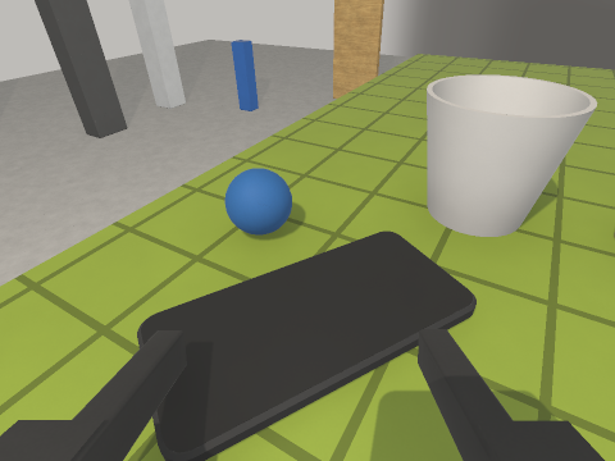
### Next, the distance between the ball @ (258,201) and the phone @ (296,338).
Roughly 8.1 cm in a straight line.

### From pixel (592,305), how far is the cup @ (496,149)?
The distance is about 8.8 cm.

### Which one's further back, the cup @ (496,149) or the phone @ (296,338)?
the cup

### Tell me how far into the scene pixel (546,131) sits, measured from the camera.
Looks like 16.8 cm.

